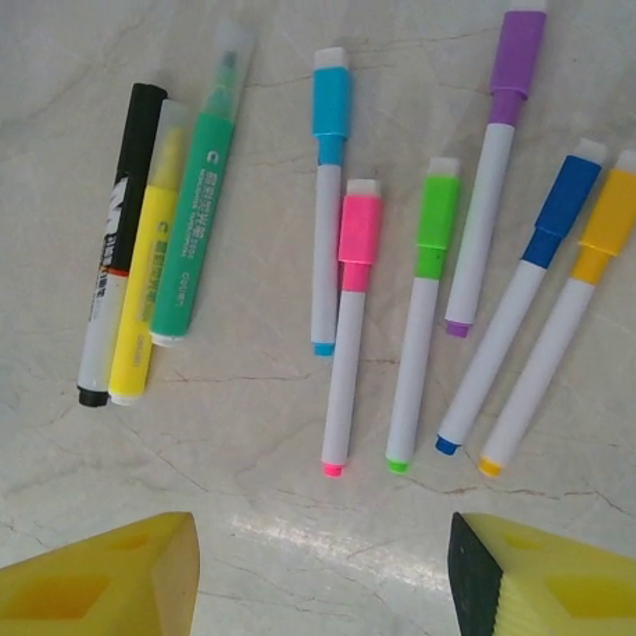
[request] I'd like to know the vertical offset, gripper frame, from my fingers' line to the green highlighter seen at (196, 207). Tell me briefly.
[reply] Around 20 millimetres up, I think.
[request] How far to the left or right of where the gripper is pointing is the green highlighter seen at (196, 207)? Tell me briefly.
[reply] 51 millimetres to the left, more or less.
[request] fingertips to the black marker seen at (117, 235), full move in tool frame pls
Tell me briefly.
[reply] Approximately 88 millimetres to the left, 7 millimetres up and 163 millimetres forward.
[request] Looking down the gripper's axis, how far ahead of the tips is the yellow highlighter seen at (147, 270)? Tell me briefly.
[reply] It's 155 millimetres.
